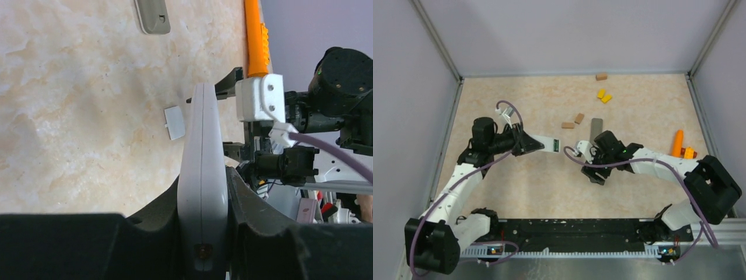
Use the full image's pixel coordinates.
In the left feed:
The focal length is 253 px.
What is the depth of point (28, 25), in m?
0.237
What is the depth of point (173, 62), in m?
0.403
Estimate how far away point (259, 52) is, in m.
0.603
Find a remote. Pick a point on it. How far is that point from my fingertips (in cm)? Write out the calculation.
Where the fingertips would meet: pixel (209, 173), depth ≈ 14.9 cm
Remote: pixel (153, 14), depth ≈ 34.3 cm
Forward = object depth - fingertip depth = 34.3 - 14.9 = 19.4 cm
Right of the fingertips ≈ -7.8 cm
Down from the fingertips ≈ -19.1 cm
Straight-line distance = √(forward² + right² + down²) = √(19.4² + (-7.8)² + (-19.1)²) = 28.3 cm
